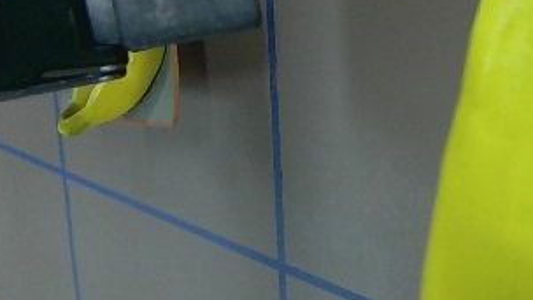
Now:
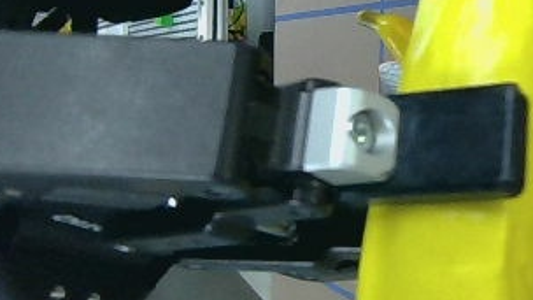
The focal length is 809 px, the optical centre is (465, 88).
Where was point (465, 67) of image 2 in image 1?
moved
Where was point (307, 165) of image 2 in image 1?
moved
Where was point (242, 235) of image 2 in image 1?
on the gripper
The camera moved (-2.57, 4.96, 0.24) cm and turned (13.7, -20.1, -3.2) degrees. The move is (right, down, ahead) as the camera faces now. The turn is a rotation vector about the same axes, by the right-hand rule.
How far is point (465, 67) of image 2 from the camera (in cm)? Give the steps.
In image 1: it moved, so can't triangulate
Depth ≈ 15.6 cm
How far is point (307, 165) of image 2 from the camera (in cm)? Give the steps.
In image 1: it moved, so can't triangulate
Depth ≈ 14.9 cm
